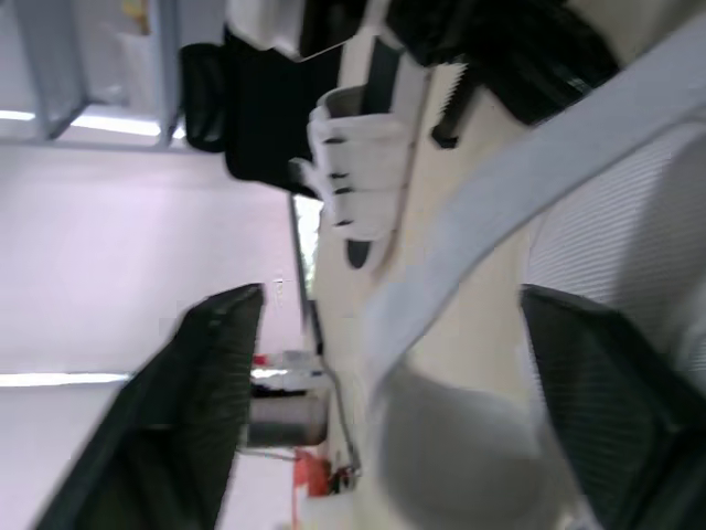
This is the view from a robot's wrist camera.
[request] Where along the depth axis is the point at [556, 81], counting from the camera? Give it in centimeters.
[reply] Somewhere near 13.5 cm.
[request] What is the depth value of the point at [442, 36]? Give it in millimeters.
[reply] About 145 mm.
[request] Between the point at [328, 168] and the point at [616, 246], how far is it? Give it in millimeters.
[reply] Just about 285 mm.
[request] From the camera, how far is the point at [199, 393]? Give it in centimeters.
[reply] The depth is 6.5 cm.
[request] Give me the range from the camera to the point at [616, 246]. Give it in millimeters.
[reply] Estimated at 90 mm.
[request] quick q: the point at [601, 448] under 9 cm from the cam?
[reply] Yes
